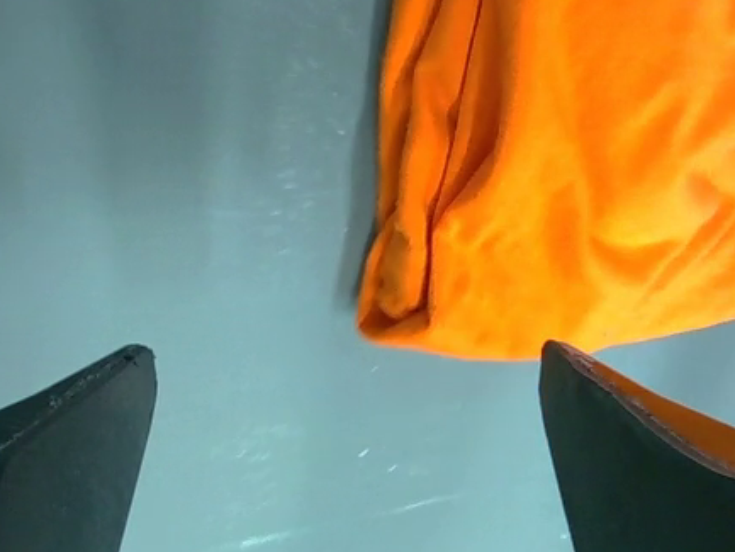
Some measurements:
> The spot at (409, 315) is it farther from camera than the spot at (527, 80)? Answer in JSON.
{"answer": true}
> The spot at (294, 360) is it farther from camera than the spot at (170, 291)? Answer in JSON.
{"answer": true}
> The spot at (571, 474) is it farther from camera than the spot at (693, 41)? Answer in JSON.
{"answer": false}
